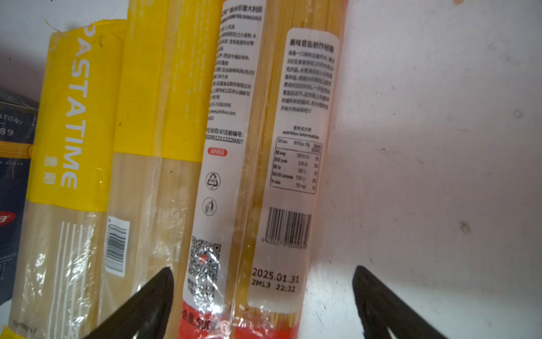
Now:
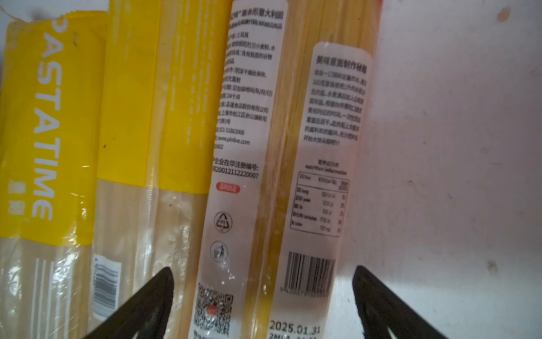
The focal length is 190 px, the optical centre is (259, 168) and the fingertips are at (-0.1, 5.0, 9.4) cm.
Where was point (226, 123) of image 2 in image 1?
[216, 99]
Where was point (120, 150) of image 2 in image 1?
[132, 127]
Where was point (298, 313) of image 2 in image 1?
[278, 262]
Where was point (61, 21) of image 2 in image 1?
[90, 28]
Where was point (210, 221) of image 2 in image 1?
[202, 181]
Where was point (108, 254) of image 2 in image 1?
[119, 215]
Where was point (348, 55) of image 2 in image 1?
[317, 37]
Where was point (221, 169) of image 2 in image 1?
[212, 136]
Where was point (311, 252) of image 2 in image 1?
[289, 207]
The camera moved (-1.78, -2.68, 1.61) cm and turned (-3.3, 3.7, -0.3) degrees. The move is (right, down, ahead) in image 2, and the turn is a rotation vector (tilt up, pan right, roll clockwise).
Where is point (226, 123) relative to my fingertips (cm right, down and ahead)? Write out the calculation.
Match in image 1: (216, 99)
Lens distortion: small
With the camera's turn undone = (216, 99) rotated by (3.3, -3.7, 0.3) degrees = (202, 85)
Shift in y = 85 - 123 = -38 px
Pixels from centre = 85 - 168 = -83 px
Depth = (focal length * move down - pixels from centre * move ahead) / shift = (190 * (-2.68) - (-83) * 1.61) / (-38) = (-509.2 - (-133.63)) / (-38) = -375.57 / (-38) = 9.9 cm
Right of the camera = (x - centre x) * depth / focal length = (226 - 259) * 9.9 / 190 = -1.7 cm
Down from the camera = (y - centre y) * depth / focal length = (123 - 168) * 9.9 / 190 = -2.3 cm
Offset = (right, down, depth) - fingertips = (-1.7, -2.3, 9.9) - (-0.1, 5.0, 9.4) = (-1.6, -7.3, 0.5) cm
Between the fingers? no
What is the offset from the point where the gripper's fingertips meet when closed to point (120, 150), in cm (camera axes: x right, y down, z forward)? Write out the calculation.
Match in image 1: (132, 127)
Lens distortion: small
With the camera's turn undone = (132, 127) rotated by (3.3, -3.7, 0.3) degrees = (112, 112)
Shift in y = 112 - 150 = -38 px
Pixels from centre = 112 - 168 = -56 px
Depth = (focal length * move down - pixels from centre * move ahead) / shift = (190 * (-2.68) - (-56) * 1.61) / (-38) = (-509.2 - (-90.16)) / (-38) = -419.04 / (-38) = 11.0 cm
Right of the camera = (x - centre x) * depth / focal length = (120 - 259) * 11.0 / 190 = -8.0 cm
Down from the camera = (y - centre y) * depth / focal length = (150 - 168) * 11.0 / 190 = -1.0 cm
Offset = (right, down, depth) - fingertips = (-8.0, -1.0, 11.0) - (-0.1, 5.0, 9.4) = (-7.9, -6.0, 1.6) cm
Between the fingers? no
